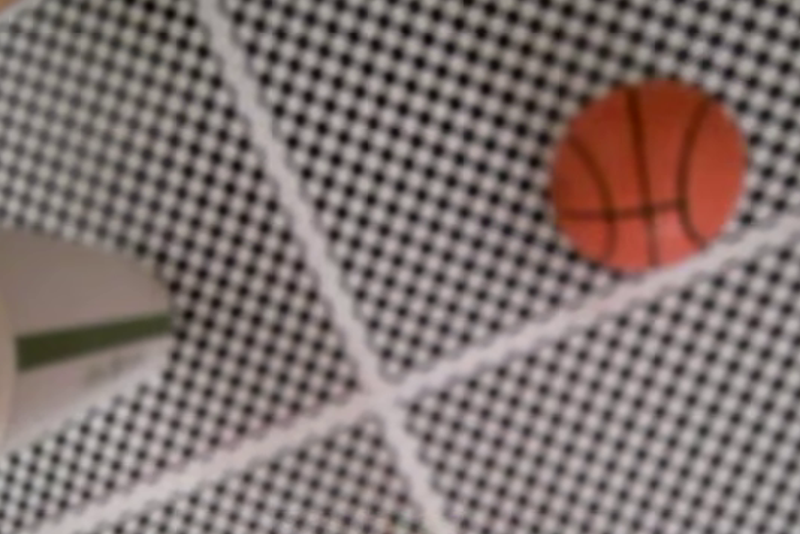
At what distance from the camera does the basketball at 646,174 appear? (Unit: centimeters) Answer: 15.1 cm
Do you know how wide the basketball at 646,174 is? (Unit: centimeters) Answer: 5.7 cm
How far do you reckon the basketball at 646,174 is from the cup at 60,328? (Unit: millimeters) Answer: 177 mm
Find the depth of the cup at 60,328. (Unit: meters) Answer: 0.153 m
